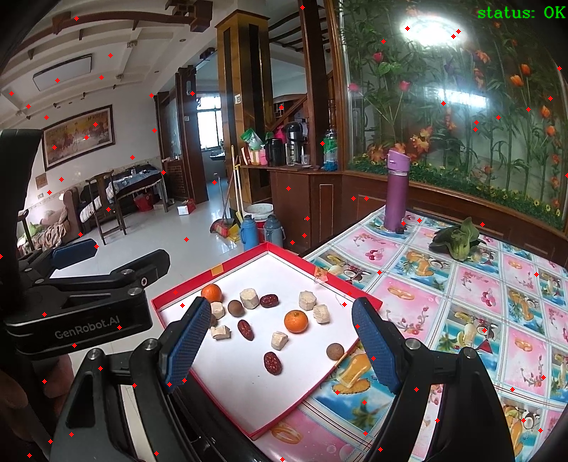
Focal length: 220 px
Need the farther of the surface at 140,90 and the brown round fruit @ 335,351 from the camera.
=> the surface at 140,90
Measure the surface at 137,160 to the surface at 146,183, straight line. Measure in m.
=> 1.54 metres
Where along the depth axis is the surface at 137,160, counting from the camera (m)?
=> 3.82 metres
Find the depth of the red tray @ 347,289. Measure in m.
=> 0.34 metres
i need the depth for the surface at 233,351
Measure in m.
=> 0.26 metres
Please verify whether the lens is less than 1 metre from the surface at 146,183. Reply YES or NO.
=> NO
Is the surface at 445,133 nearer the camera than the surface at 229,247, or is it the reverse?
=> the surface at 445,133
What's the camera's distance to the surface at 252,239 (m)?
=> 1.84 metres
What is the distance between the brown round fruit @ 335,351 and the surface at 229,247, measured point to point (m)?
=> 1.96 metres
